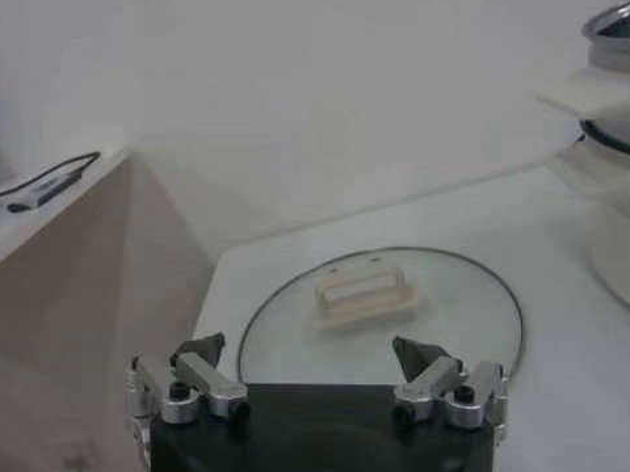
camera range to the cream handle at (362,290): 16 in
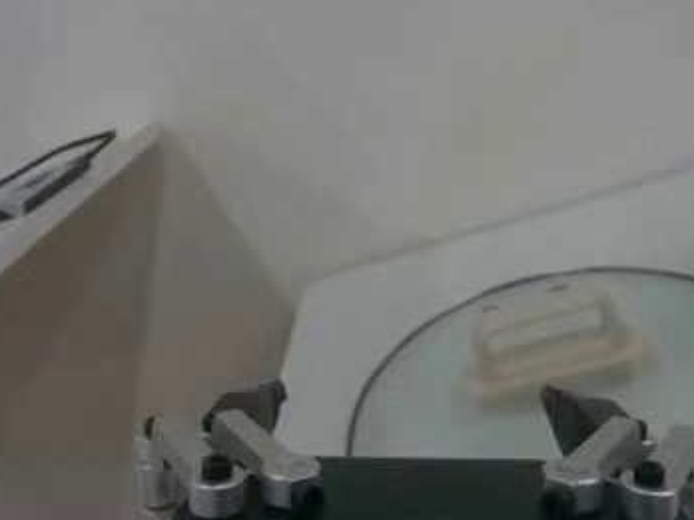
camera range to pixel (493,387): 15 in
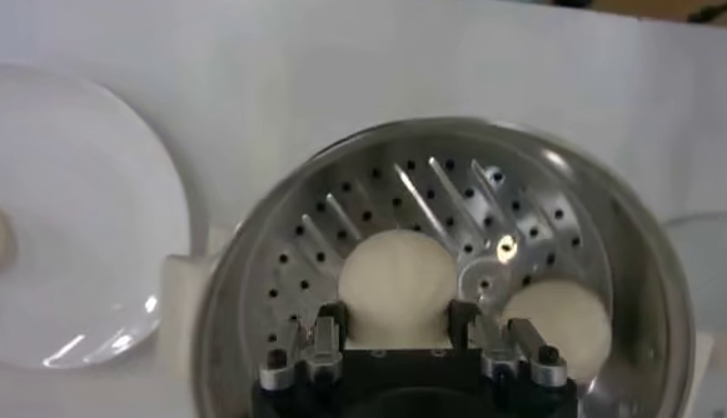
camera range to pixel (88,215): 17 in
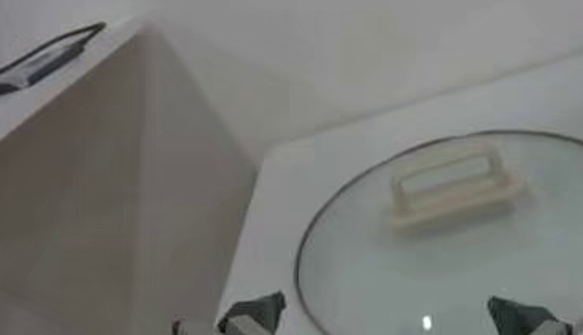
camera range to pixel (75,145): 28 in
